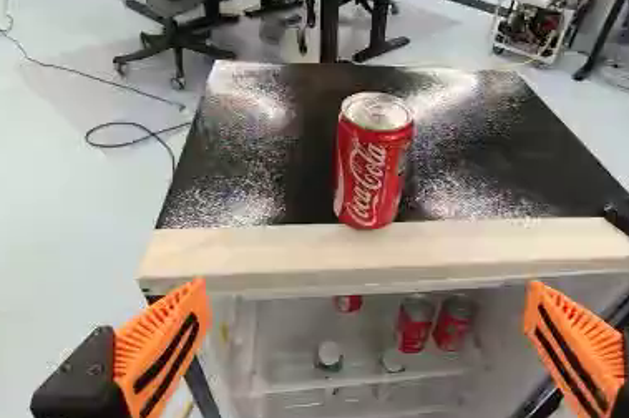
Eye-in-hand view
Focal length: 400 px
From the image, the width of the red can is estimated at fifty-two millimetres.
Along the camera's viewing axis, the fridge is four hundred twenty-six millimetres out.
